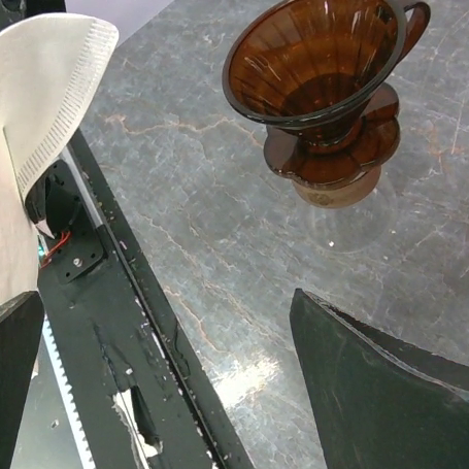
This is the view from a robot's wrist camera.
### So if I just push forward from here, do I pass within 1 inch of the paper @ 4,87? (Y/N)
N

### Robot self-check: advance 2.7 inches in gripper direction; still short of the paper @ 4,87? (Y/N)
N

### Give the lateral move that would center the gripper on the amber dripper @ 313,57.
Compared with the fingertips, the amber dripper sits off to the side by 4.0 inches to the right.

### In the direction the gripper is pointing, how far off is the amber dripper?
The amber dripper lies ahead of the gripper tips, along the gripper axis, by 8.3 inches.

